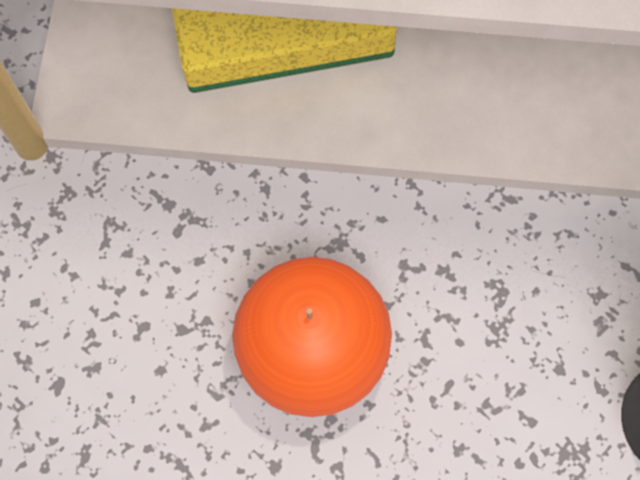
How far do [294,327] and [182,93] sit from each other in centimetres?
16.6

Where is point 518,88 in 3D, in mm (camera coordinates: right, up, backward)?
(104, 79, -615)

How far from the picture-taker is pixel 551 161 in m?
0.601

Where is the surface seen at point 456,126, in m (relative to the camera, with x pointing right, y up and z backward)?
(0.071, 0.059, -0.608)

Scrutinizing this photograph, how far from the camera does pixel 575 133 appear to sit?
60.6 cm

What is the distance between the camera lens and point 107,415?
575 mm

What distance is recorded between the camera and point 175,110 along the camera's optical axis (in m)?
0.615

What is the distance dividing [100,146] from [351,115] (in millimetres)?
132

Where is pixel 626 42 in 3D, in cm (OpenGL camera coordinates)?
(11.9, 7.7, -45.6)

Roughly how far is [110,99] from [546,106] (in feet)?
0.750

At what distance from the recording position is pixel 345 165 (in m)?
0.604

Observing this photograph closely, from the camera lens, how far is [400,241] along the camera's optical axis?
600 mm

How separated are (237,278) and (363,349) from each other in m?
0.101

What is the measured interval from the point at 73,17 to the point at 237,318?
0.207 meters

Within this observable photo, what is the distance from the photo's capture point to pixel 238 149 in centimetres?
60.7

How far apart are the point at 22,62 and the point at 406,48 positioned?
0.685 feet

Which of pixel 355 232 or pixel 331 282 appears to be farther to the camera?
pixel 355 232

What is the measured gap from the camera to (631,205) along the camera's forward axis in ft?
1.981

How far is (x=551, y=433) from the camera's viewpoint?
1.859 feet

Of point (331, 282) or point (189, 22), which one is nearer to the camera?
point (331, 282)

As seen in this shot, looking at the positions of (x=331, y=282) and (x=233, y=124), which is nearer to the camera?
(x=331, y=282)
